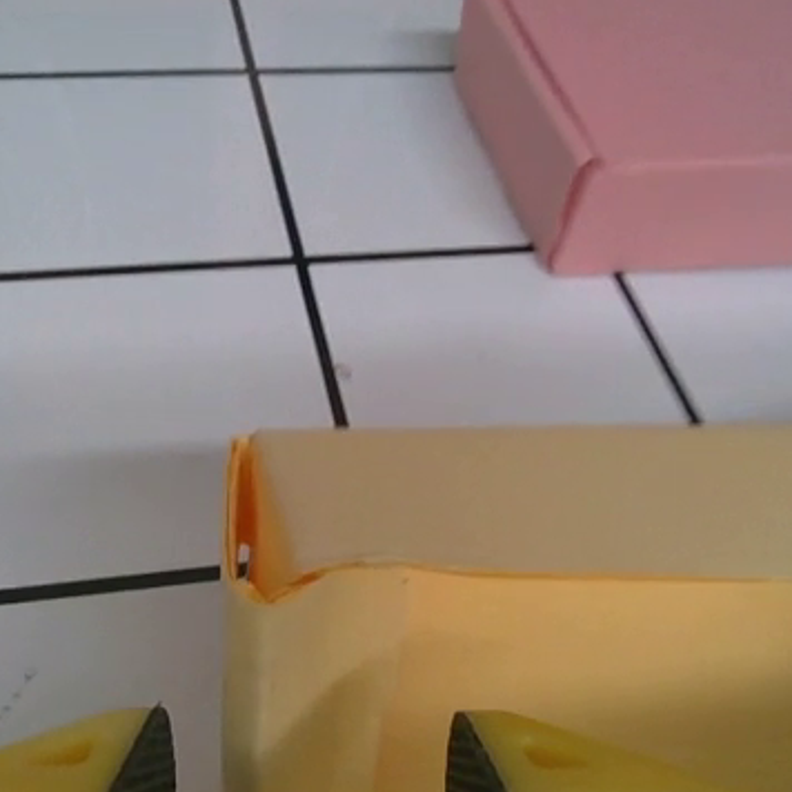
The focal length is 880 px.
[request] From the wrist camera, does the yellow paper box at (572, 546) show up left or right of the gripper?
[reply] Right
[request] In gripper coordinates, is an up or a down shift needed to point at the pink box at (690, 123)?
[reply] Up
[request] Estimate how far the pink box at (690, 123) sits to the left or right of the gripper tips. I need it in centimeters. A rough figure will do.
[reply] Right by 11 cm
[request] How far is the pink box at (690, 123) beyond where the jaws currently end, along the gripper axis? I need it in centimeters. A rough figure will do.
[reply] 20 cm
